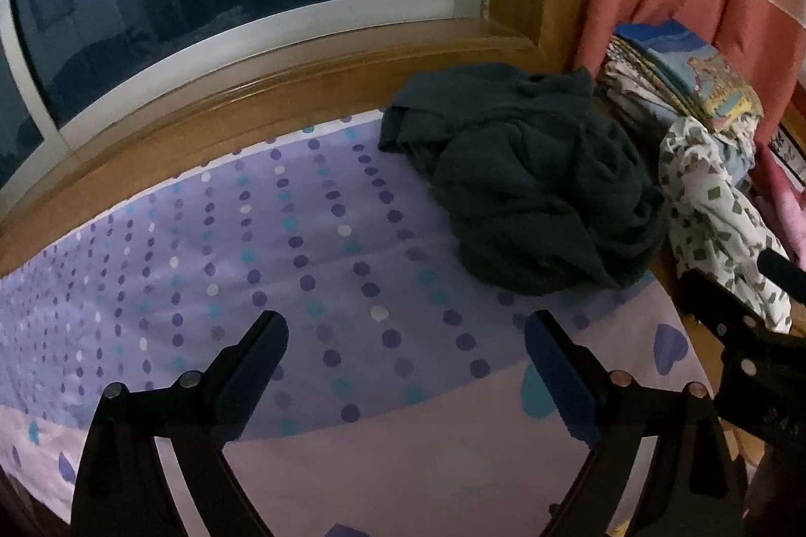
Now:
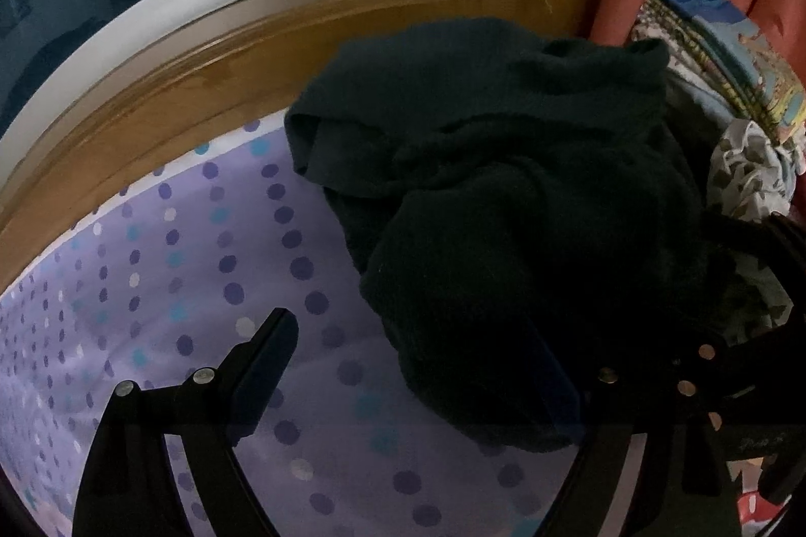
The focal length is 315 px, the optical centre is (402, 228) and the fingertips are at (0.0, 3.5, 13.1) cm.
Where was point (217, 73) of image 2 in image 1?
[330, 80]
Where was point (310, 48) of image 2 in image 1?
[391, 75]
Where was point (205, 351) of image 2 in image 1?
[313, 245]
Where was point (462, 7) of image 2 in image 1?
[485, 56]
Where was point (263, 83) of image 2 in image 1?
[357, 94]
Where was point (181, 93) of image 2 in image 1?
[303, 90]
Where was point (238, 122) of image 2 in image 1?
[336, 115]
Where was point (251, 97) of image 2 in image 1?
[347, 102]
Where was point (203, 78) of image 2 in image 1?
[321, 81]
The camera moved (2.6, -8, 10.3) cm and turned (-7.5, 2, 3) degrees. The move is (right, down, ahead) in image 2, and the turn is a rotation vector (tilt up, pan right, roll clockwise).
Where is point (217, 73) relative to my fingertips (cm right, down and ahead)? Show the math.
Match in image 1: (330, 80)
Lens distortion: too large to triangulate
Depth ≈ 15.6 cm
Right of the camera ≈ -11.7 cm
Down from the camera ≈ -9.8 cm
Offset = (right, down, depth) − fingertips = (-11.7, -9.8, 15.6) − (0.0, 3.5, 13.1) = (-11.7, -13.3, 2.5) cm
Between the fingers? no
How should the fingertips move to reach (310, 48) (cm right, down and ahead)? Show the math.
Match in image 1: (391, 75)
Lens distortion: too large to triangulate
Depth ≈ 17.3 cm
Right of the camera ≈ -5.9 cm
Down from the camera ≈ -11.6 cm
Offset = (right, down, depth) − fingertips = (-5.9, -11.6, 17.3) − (0.0, 3.5, 13.1) = (-5.9, -15.1, 4.2) cm
Between the fingers? no
